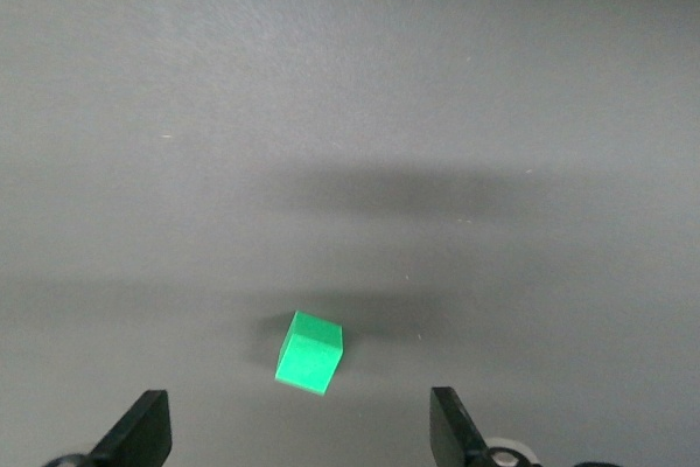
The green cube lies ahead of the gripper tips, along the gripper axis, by 118 millimetres.
